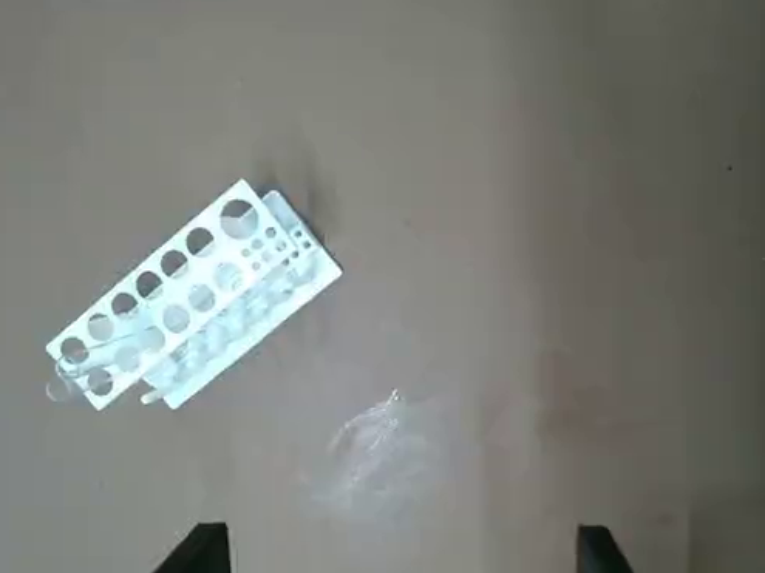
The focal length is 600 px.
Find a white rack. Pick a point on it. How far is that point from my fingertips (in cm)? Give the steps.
Where the fingertips would meet: at (406, 535), depth ~ 15.6 cm
White rack: at (187, 300), depth ~ 48.4 cm
Ahead = object depth - fingertip depth = 48.4 - 15.6 = 32.8 cm
Right of the fingertips ~ -19.5 cm
Down from the fingertips ~ -8.3 cm
Distance = sqrt(ahead**2 + right**2 + down**2) = sqrt(32.8**2 + (-19.5)**2 + (-8.3)**2) = 39.1 cm
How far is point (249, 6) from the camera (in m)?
0.540
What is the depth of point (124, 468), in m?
0.616
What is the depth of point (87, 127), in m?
0.563
